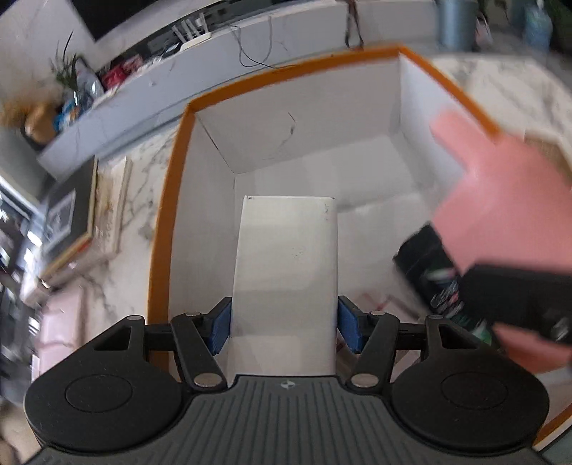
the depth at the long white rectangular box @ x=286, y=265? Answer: The long white rectangular box @ x=286, y=265 has a depth from the camera of 5.4 inches.
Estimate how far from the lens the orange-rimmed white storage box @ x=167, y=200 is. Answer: The distance between the camera and the orange-rimmed white storage box @ x=167, y=200 comes out to 6.4 inches.
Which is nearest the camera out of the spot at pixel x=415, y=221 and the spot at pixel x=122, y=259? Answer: In the depth comparison of the spot at pixel x=415, y=221 and the spot at pixel x=122, y=259, the closer one is the spot at pixel x=415, y=221.
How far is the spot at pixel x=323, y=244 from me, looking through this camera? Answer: From where the picture was taken, the spot at pixel x=323, y=244 is about 5.5 inches away.
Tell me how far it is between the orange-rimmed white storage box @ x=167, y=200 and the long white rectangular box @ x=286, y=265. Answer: The straight-line distance between the orange-rimmed white storage box @ x=167, y=200 and the long white rectangular box @ x=286, y=265 is 3.6 inches.
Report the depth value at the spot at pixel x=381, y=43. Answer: Looking through the camera, the spot at pixel x=381, y=43 is about 49.1 inches away.
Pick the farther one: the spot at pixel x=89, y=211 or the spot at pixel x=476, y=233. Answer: When the spot at pixel x=89, y=211 and the spot at pixel x=476, y=233 are compared by camera distance, the farther is the spot at pixel x=89, y=211.
